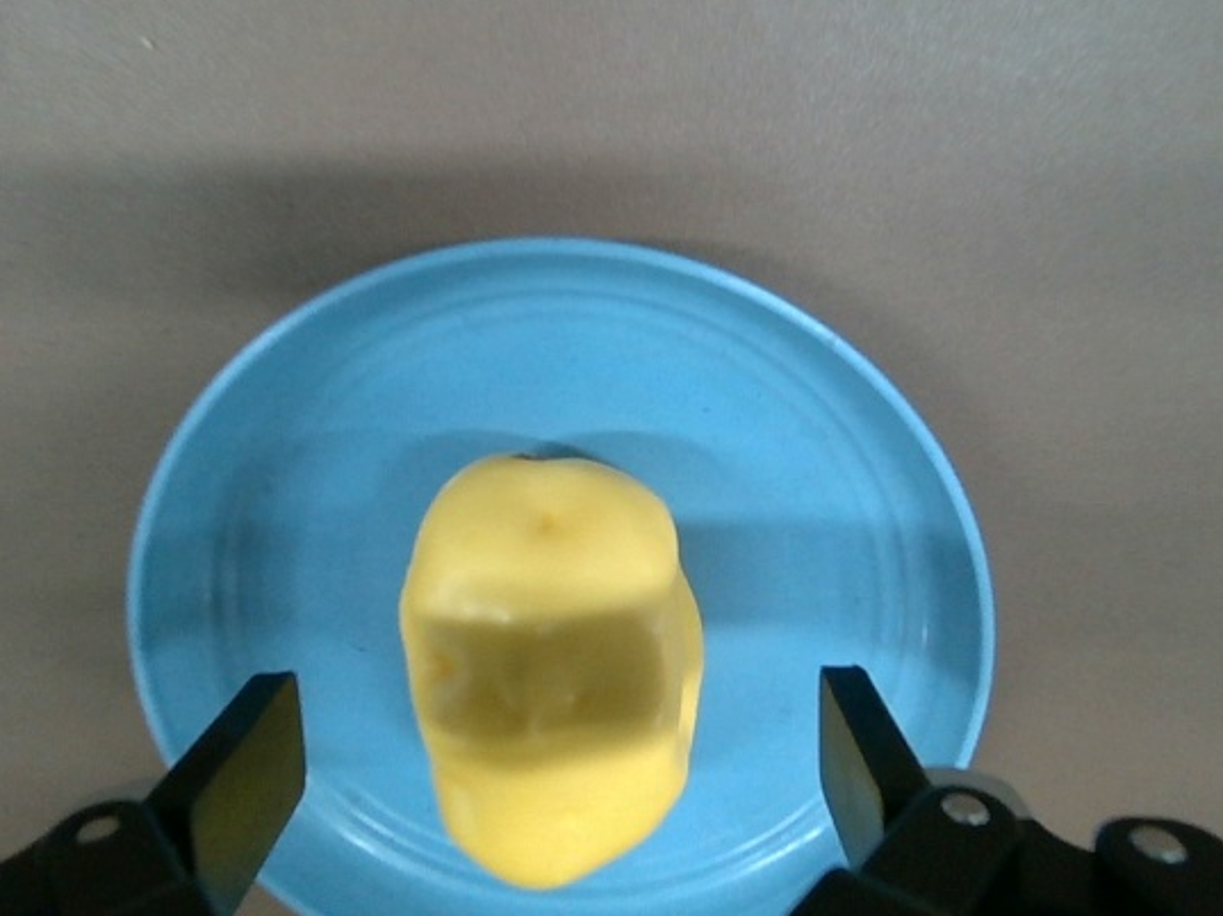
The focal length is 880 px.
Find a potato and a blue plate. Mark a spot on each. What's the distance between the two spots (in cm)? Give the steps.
Potato: pixel (552, 664), depth ≈ 17.9 cm
Blue plate: pixel (795, 440), depth ≈ 21.0 cm
Gap in the image plane ≈ 7.0 cm
Depth gap = 21.0 − 17.9 = 3.1 cm
Total distance = √(gap in the image plane² + depth gap²) = √(7.0² + 3.1²) = 7.7 cm
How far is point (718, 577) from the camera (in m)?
0.222
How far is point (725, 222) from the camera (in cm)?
20.7
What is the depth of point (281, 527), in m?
0.221
